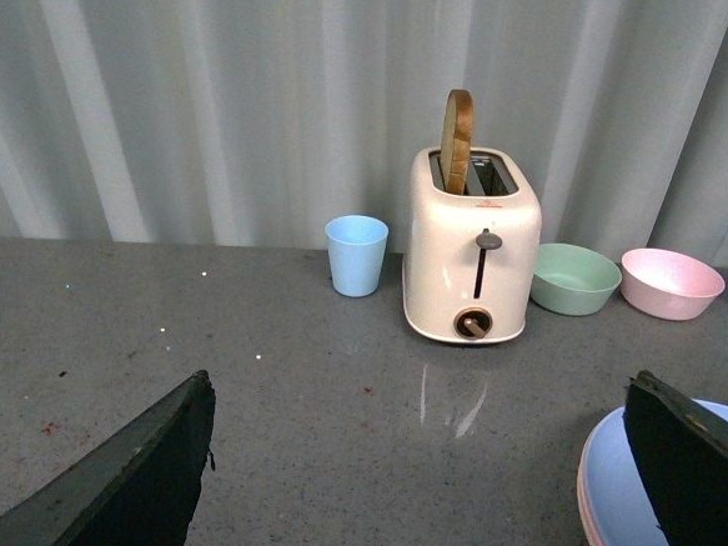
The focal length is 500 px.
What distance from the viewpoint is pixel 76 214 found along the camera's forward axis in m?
0.76

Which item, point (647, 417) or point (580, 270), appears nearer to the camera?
point (647, 417)

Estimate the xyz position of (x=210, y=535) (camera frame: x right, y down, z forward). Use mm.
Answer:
(-111, 190, 357)

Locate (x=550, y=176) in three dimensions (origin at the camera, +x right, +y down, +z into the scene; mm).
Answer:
(254, -131, 677)

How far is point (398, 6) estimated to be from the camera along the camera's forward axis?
60.0 cm

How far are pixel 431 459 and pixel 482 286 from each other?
17.9 cm

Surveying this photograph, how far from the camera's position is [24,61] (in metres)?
0.65

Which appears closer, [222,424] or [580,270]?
[222,424]

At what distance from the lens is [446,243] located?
1.607 feet

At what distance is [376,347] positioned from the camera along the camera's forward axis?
55.0 cm

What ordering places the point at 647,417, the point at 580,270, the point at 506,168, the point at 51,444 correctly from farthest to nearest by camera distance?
the point at 580,270
the point at 506,168
the point at 51,444
the point at 647,417

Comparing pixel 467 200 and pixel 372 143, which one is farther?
pixel 372 143

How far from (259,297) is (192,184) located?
0.21 m

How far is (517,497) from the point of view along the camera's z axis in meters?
0.39

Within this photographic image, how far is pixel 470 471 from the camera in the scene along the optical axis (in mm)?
410

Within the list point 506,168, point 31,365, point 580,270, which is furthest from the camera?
point 580,270

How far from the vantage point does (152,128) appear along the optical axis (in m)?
0.69

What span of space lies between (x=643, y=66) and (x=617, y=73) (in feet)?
0.10

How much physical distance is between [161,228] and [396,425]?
0.50 m

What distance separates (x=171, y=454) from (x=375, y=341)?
0.48 meters

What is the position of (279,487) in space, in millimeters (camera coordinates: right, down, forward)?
(-68, 171, 393)

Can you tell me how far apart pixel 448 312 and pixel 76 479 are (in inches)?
18.77

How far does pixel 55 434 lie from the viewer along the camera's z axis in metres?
0.43
